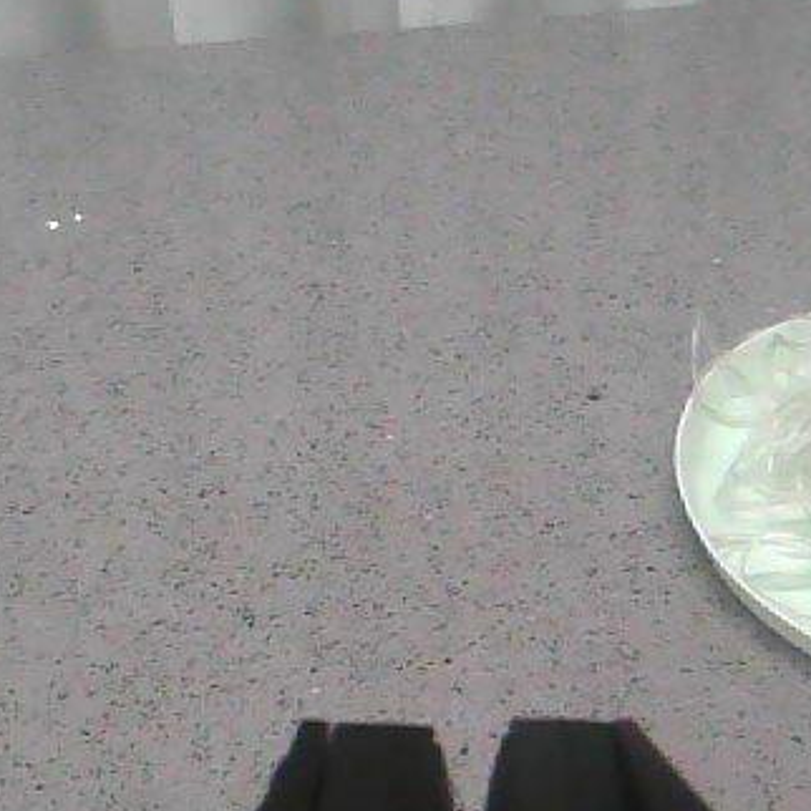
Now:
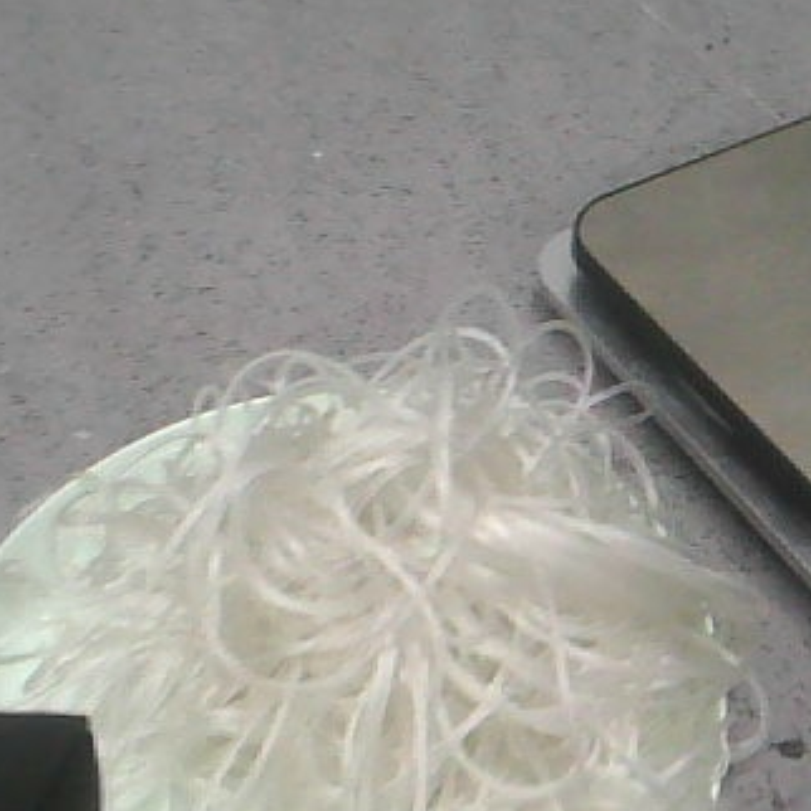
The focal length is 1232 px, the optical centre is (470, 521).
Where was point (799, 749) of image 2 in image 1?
out of view
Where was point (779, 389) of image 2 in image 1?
out of view
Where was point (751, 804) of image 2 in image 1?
out of view
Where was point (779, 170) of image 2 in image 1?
out of view
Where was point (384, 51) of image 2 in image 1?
out of view
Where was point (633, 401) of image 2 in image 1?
out of view
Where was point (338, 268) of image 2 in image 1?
out of view
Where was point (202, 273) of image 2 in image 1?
out of view
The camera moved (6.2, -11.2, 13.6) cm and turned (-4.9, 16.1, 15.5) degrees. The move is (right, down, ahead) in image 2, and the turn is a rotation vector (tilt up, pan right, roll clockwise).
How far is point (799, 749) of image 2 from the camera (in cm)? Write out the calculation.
Same point in image 1: out of view, so can't triangulate
Depth ≈ 28.9 cm
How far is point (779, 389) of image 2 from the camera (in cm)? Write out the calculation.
Same point in image 1: out of view, so can't triangulate
Depth ≈ 31.5 cm
